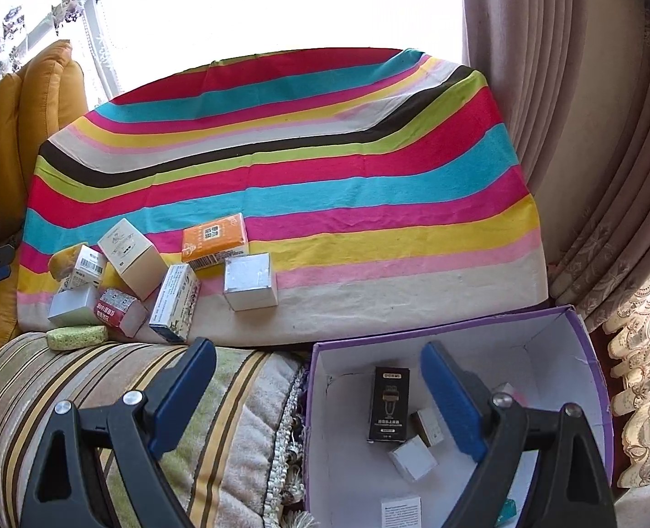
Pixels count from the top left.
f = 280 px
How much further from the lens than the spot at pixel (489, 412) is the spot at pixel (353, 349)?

17.8 centimetres

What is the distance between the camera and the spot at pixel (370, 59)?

52.5 centimetres

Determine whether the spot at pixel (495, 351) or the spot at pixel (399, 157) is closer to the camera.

The spot at pixel (495, 351)

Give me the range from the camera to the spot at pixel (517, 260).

27.3 centimetres

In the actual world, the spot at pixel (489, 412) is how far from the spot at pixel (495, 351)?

31.0 centimetres

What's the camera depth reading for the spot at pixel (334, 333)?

24.2 centimetres

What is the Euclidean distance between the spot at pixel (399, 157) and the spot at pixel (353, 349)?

30.9 centimetres

